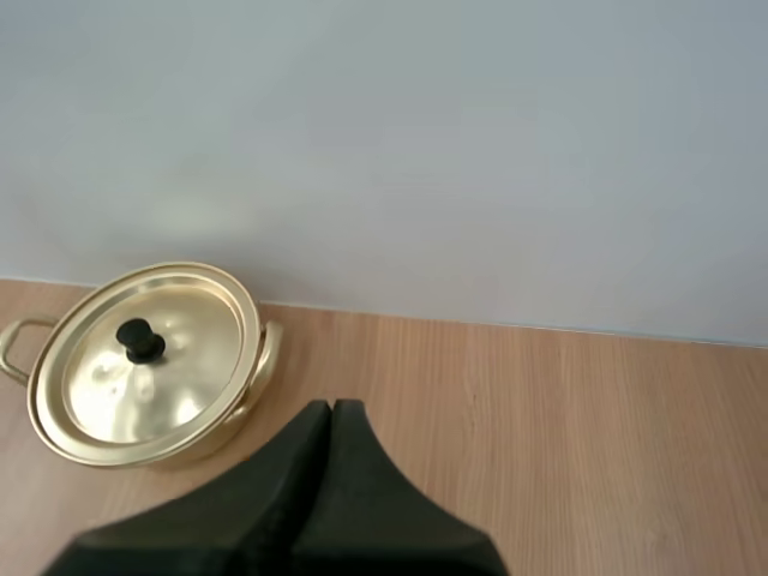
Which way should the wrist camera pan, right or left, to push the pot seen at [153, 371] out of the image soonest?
Right.
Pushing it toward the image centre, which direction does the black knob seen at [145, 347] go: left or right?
Right.
